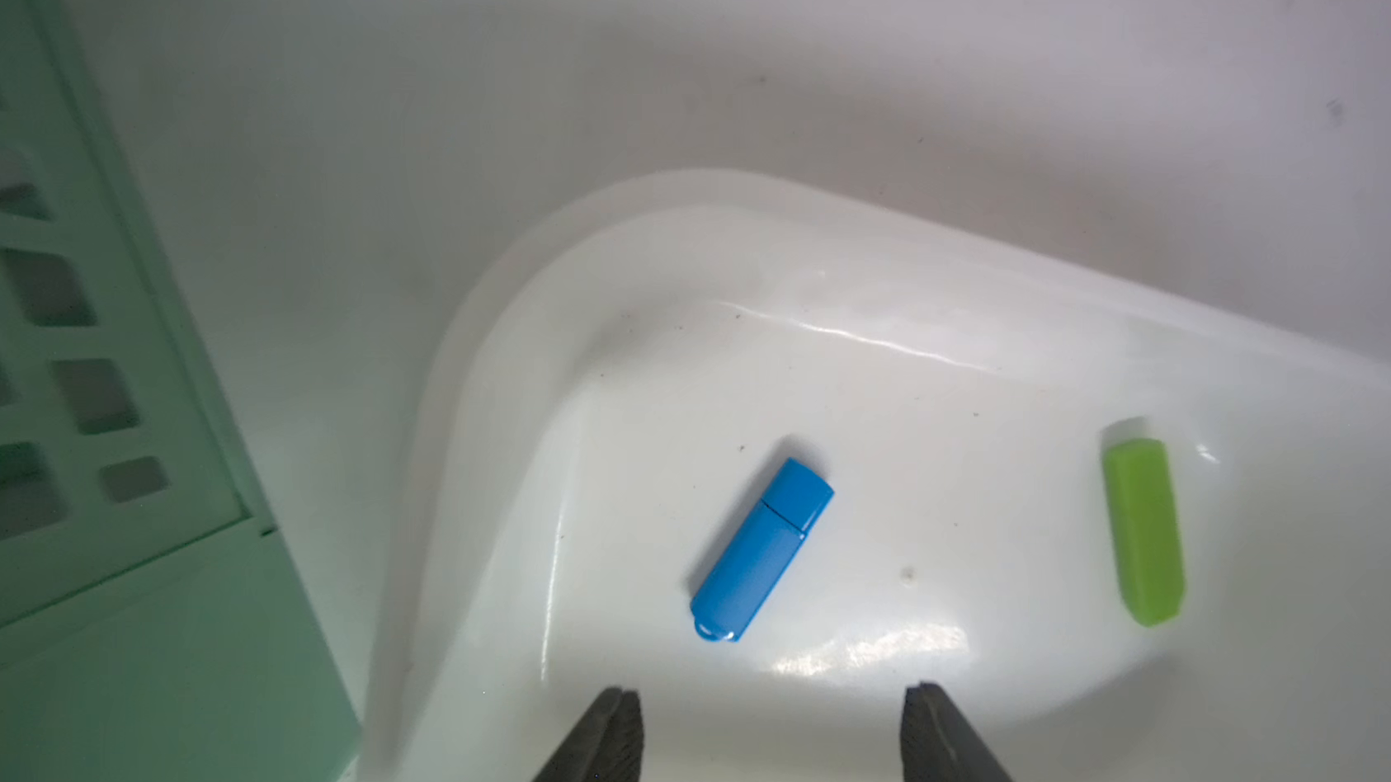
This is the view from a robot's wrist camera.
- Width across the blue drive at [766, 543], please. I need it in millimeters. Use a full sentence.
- Measured across, the blue drive at [766, 543] comes to 17 mm.
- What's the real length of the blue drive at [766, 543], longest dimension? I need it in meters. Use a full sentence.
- The physical length of the blue drive at [766, 543] comes to roughly 0.054 m.
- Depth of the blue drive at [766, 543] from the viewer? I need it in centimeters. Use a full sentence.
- The blue drive at [766, 543] appears at a camera distance of 15.8 cm.
